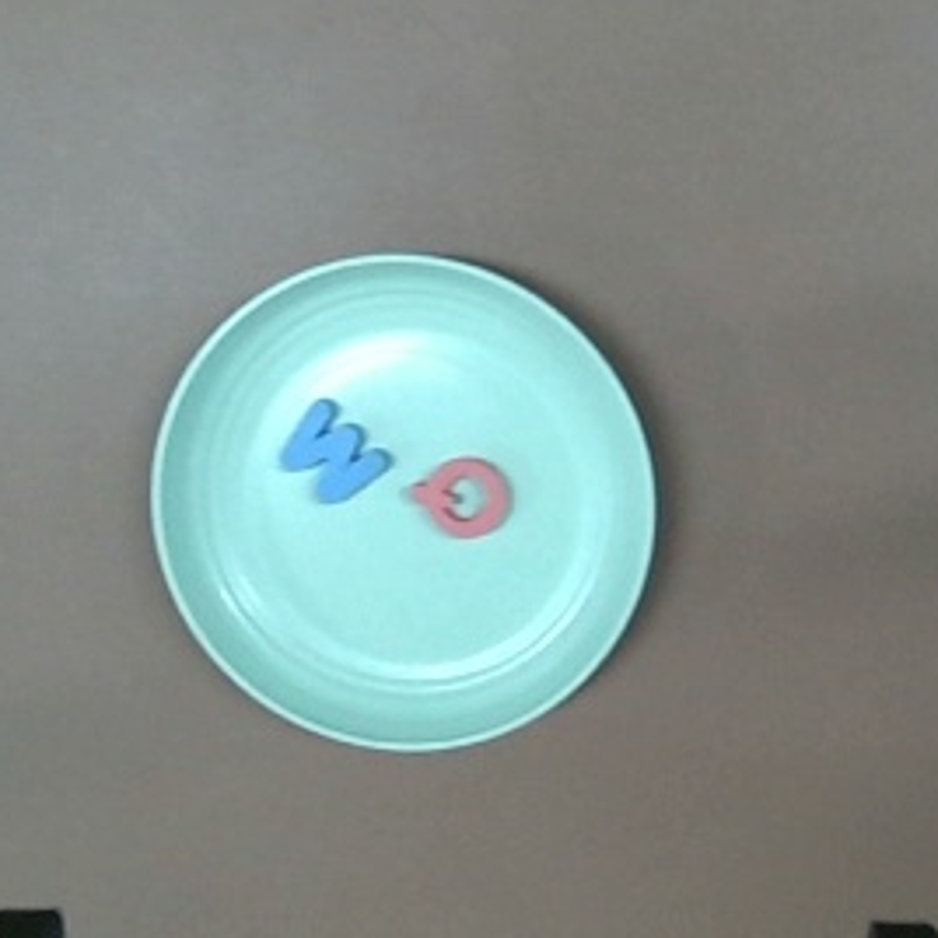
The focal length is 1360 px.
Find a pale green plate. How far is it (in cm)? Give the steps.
Position in the image: (404, 498)
Opposite edges: (148, 504), (659, 504)
Apparent size = 659 − 148 = 511 px
Actual size ≈ 20.4 cm
Depth = focal length × actual size ÷ apparent size = 1360 × 20.4 ÷ 511 = 54.3 cm
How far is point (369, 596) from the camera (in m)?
0.564
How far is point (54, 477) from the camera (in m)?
0.571
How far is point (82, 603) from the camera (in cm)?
58.0
